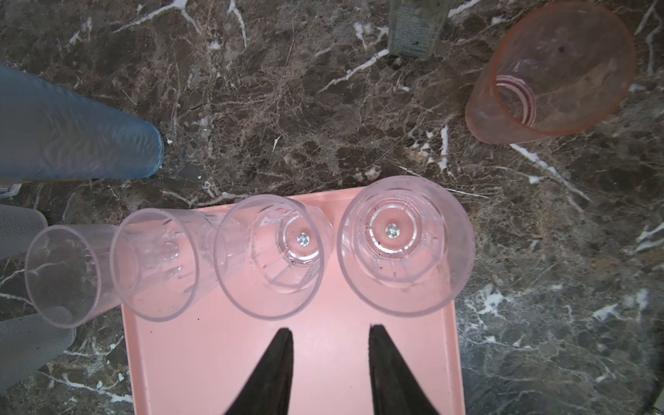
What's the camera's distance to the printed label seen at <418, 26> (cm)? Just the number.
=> 18.2
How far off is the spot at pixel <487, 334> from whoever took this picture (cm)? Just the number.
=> 22.9
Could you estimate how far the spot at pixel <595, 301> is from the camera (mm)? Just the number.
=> 211
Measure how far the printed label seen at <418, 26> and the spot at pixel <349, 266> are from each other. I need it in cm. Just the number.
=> 17.9
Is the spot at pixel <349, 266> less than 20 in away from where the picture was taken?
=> Yes
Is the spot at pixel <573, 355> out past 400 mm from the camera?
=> No
